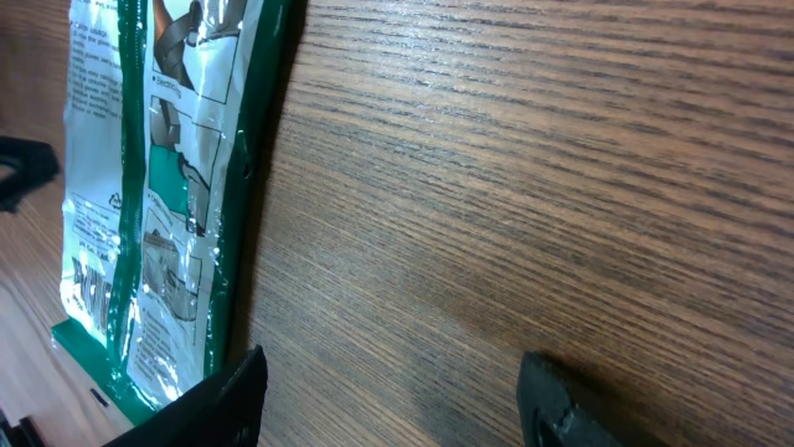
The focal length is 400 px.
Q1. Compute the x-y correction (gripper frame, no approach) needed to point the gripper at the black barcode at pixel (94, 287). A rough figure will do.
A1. Left: 16 cm / down: 5 cm.

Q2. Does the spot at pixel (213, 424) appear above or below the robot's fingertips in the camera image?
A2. Below.

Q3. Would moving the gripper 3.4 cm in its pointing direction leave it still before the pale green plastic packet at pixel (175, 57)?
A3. Yep.

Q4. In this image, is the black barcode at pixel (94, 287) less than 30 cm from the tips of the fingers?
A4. Yep.

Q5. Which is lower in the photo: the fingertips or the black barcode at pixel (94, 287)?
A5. The fingertips.

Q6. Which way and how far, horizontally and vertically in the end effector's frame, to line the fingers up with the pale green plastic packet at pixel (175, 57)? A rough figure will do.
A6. Left: 8 cm / up: 7 cm.

